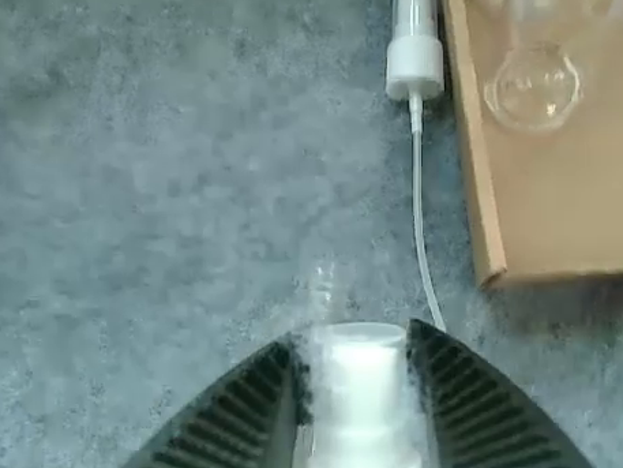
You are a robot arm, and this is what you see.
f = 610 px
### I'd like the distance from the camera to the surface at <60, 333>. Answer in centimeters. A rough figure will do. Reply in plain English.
From the viewpoint of this photo, the surface at <60, 333> is 25 centimeters away.

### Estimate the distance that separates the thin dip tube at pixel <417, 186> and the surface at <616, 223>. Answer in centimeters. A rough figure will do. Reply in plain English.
Straight-line distance, the thin dip tube at pixel <417, 186> to the surface at <616, 223>: 8 centimeters.

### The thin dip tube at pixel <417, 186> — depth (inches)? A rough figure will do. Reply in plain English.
Looking through the camera, the thin dip tube at pixel <417, 186> is about 9 inches away.

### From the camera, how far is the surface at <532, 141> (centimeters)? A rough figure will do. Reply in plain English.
The camera sees the surface at <532, 141> at a depth of 24 centimeters.

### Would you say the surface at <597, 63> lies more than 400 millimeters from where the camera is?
No.

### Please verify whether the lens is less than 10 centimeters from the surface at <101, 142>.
No.

